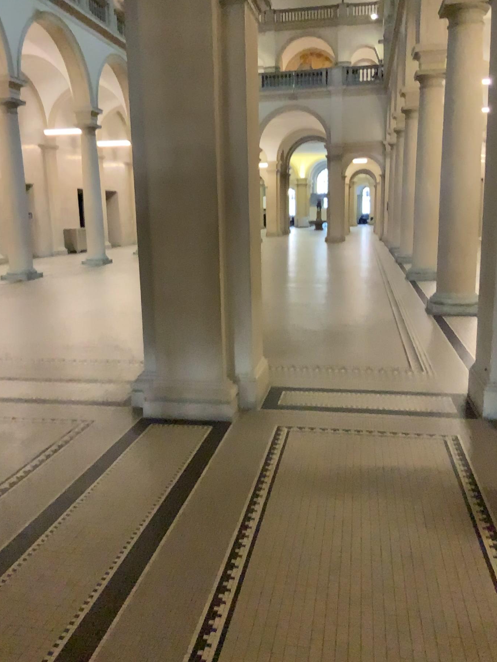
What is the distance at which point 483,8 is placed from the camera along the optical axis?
4.40m

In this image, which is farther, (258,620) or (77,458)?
(77,458)

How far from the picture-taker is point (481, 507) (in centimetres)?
297

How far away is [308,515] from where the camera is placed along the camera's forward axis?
2964 mm

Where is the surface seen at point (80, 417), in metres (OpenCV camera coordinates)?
(-1.26, 0.65, 4.42)

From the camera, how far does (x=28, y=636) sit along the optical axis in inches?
84.5

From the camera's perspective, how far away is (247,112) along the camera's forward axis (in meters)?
4.43

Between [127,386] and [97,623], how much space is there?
9.17ft

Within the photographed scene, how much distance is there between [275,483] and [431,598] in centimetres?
117

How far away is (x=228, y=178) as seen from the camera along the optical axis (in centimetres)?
424

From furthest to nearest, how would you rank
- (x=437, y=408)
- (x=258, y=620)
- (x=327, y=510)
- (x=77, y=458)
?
1. (x=437, y=408)
2. (x=77, y=458)
3. (x=327, y=510)
4. (x=258, y=620)

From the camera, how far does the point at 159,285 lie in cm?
433

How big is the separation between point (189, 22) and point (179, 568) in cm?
346

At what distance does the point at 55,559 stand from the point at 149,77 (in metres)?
3.13

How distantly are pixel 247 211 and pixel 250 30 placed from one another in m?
1.34

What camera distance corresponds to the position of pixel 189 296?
4.32 meters

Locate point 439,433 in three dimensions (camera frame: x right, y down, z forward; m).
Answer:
(1.30, 0.70, 4.00)

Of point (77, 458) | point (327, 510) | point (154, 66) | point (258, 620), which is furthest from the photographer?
point (154, 66)

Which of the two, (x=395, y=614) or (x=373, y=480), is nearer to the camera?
(x=395, y=614)

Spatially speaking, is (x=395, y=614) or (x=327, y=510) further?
(x=327, y=510)

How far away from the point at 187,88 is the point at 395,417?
278 cm

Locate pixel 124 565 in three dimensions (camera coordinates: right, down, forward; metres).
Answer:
(-0.54, 1.02, 2.59)

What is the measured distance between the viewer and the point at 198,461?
12.0ft
